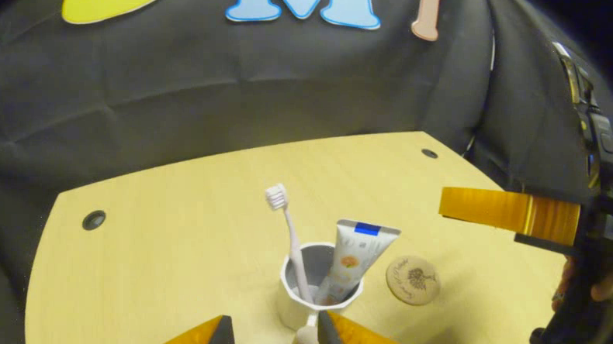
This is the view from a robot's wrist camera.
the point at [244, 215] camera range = 16 inches.
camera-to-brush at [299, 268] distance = 8 inches.
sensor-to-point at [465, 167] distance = 27 inches.
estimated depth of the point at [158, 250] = 12 inches.
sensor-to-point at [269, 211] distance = 17 inches.
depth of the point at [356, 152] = 26 inches.
